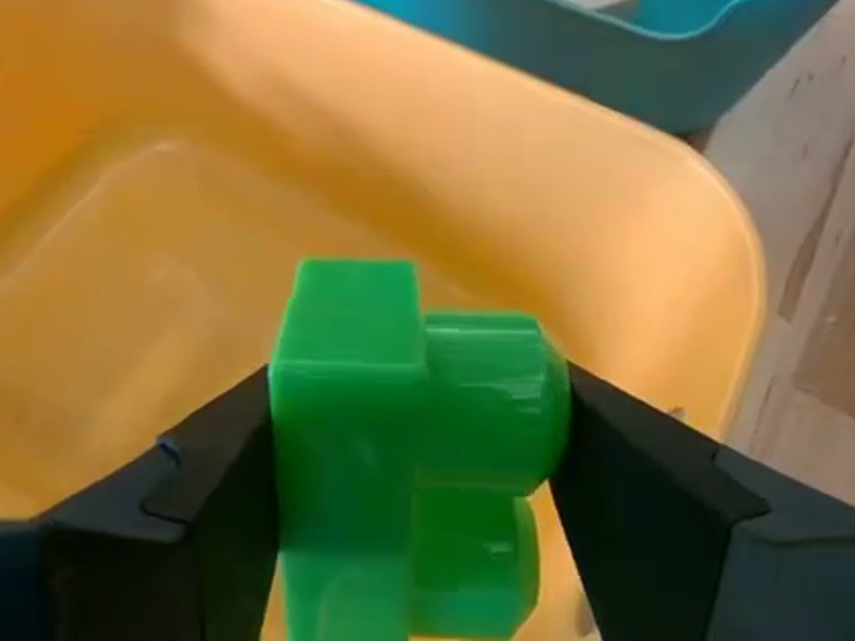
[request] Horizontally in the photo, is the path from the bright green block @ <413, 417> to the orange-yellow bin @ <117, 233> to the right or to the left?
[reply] left
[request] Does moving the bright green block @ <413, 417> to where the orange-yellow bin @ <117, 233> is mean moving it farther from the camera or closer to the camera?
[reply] farther
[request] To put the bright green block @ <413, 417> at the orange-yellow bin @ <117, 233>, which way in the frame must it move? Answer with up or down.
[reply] up
